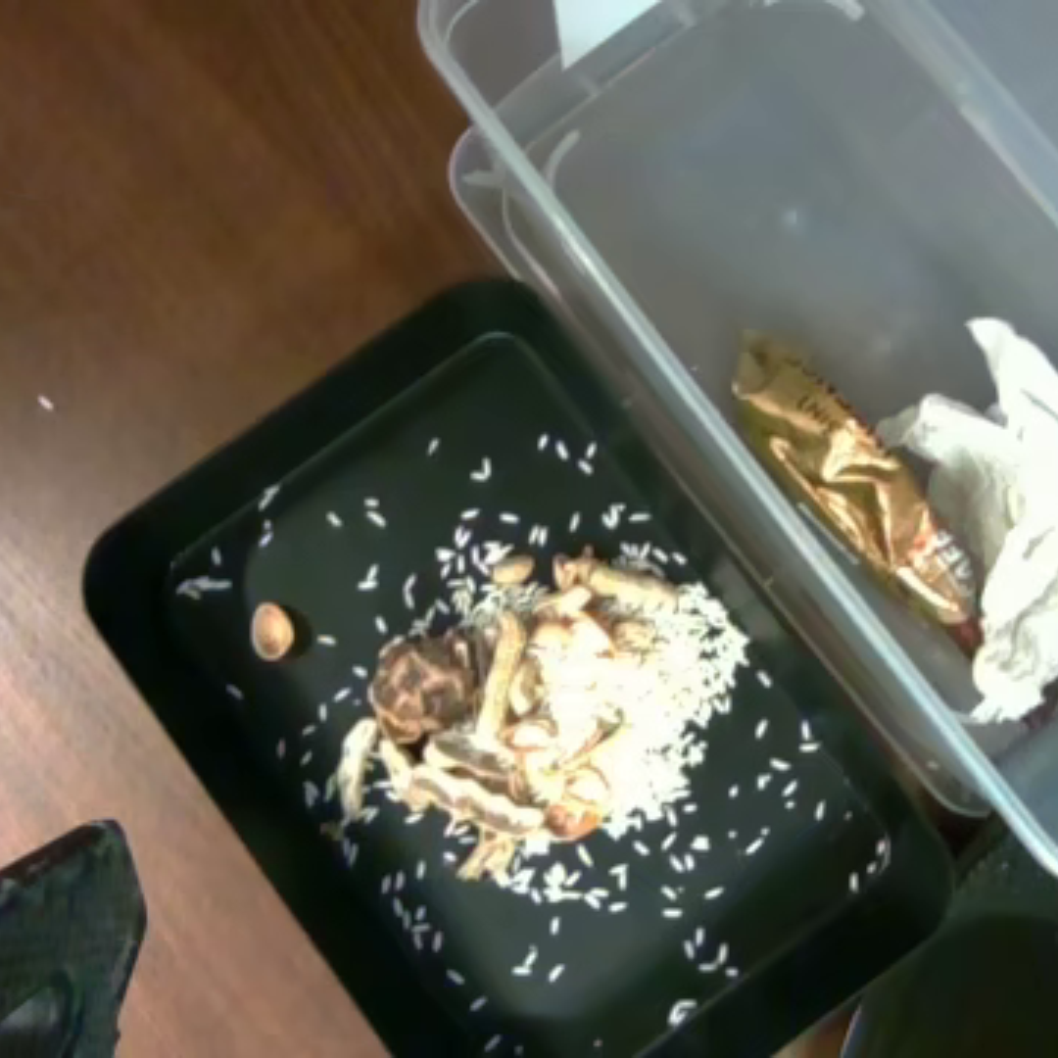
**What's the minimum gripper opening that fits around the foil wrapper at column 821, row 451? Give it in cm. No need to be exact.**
3 centimetres

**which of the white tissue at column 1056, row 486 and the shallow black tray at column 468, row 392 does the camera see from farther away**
the shallow black tray

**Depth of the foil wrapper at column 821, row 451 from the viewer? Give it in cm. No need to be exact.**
33 centimetres

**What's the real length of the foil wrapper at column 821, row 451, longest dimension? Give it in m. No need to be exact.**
0.11 metres

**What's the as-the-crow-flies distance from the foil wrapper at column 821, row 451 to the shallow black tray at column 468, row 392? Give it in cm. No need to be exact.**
13 centimetres

